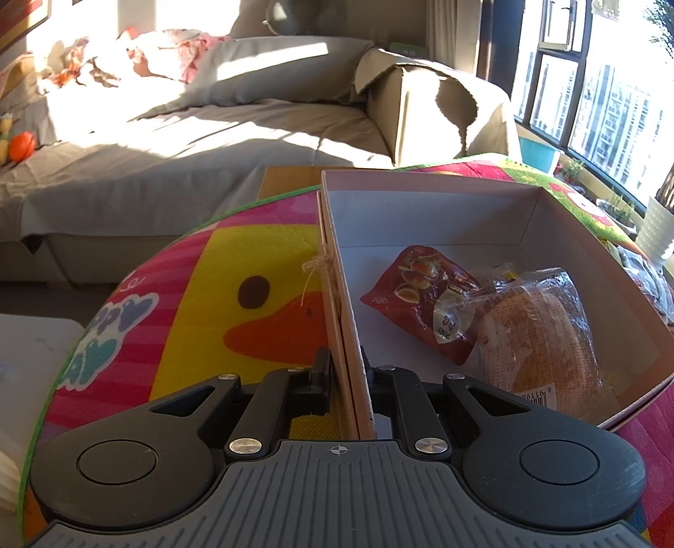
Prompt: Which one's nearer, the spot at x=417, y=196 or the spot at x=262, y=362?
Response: Closer: the spot at x=262, y=362

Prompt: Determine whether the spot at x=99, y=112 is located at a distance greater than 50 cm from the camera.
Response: yes

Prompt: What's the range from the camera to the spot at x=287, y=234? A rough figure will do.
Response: Somewhere near 27 cm.

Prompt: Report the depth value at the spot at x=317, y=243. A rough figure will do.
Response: Depth: 26 cm.

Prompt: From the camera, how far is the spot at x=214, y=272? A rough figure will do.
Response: 23 cm or so.

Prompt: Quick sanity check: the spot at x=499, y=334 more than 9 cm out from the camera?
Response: yes

